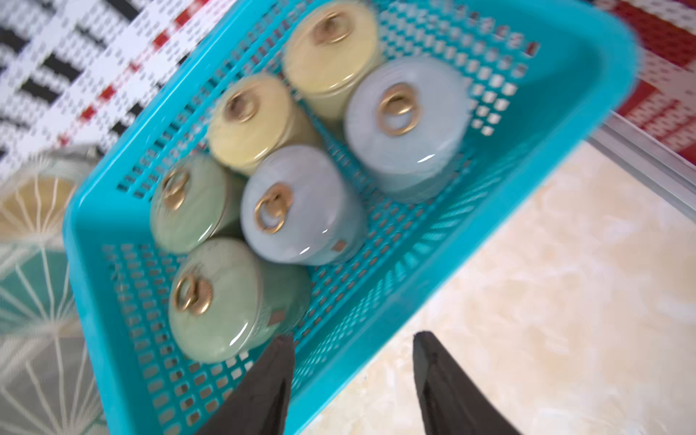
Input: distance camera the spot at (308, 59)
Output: about 0.186 m
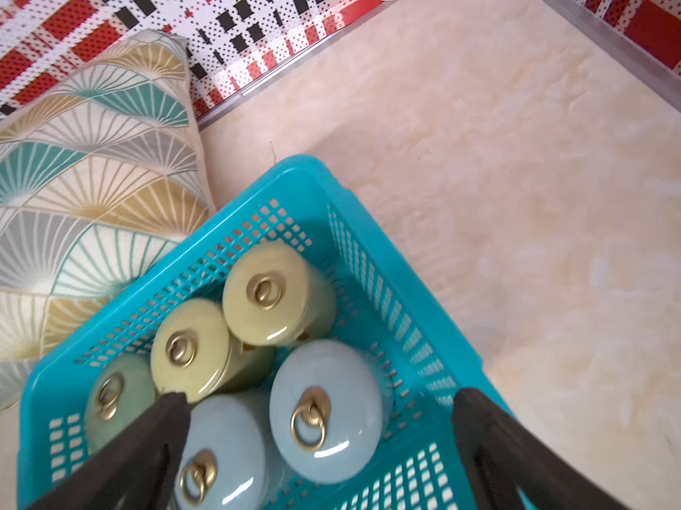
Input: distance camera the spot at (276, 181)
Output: about 0.241 m
